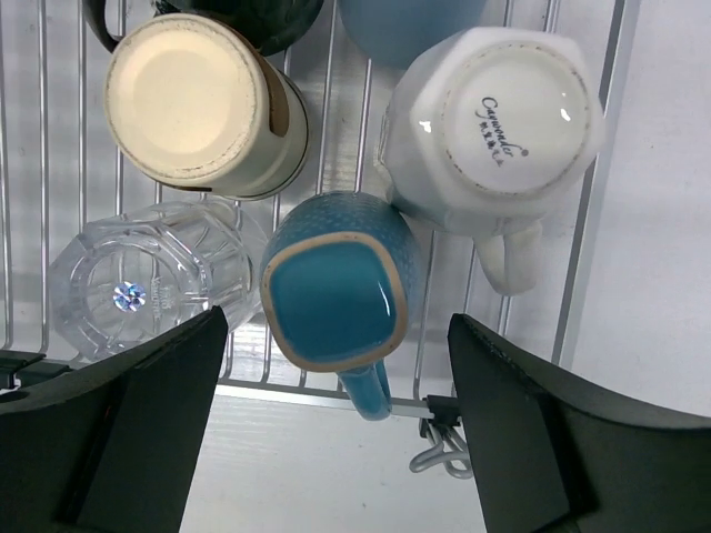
* **L/R of the dark teal mug @ 272,24 w.r.t. gripper:** left
* **the white mug @ 494,122 side relative to gripper (left/right):** right
* **the blue mug @ 341,263 forward offset from the gripper tips along the approach axis:** 15 millimetres
* **gripper advance to level with the white mug @ 494,122:** 39 millimetres
* **the dark teal mug @ 272,24 depth from viewpoint:** 208 millimetres
